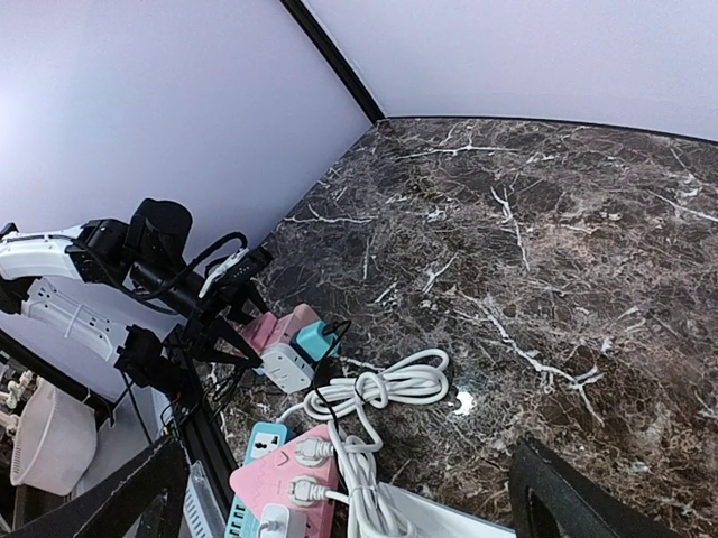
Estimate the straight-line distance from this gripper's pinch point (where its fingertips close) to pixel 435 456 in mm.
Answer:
286

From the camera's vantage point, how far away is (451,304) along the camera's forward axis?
44.3 cm

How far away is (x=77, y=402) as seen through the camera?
74.2 centimetres

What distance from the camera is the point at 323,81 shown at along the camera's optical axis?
34.24 inches

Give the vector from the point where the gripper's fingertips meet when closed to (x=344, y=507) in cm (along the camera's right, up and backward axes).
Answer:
(-0.4, -19.3, -25.3)

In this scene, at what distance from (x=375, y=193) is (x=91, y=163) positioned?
1.905ft

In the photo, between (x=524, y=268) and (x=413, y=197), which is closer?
(x=524, y=268)

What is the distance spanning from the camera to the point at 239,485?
35.8 centimetres

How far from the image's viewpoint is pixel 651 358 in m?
0.26

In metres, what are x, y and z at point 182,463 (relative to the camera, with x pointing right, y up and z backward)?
(-0.046, -0.054, -0.091)

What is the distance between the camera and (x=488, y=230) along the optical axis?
480mm

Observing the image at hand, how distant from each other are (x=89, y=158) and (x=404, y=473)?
2.561 feet

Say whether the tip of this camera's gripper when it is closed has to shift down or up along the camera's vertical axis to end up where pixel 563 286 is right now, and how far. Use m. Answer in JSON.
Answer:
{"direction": "up", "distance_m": 0.035}

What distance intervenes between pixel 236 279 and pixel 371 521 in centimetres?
29.8

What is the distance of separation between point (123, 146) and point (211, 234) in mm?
280

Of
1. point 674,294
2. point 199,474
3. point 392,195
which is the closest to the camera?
point 674,294

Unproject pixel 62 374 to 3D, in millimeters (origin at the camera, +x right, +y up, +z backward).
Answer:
(-674, -246, -708)

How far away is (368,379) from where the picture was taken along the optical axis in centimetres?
38.9

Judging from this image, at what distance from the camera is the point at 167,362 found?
2.102 feet

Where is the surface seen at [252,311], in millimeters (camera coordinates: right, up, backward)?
(-173, -74, -678)

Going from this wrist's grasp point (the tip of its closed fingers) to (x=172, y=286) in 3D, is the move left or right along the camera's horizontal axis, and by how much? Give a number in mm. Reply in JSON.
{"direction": "left", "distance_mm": 214}

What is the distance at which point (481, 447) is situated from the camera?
0.32 metres

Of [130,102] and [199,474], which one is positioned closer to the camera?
[199,474]

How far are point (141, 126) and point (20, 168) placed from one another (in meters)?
0.28

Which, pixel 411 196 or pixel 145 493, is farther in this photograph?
pixel 411 196

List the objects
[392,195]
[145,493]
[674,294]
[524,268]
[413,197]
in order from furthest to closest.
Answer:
[392,195] → [413,197] → [524,268] → [674,294] → [145,493]

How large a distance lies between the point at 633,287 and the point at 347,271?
0.41 m
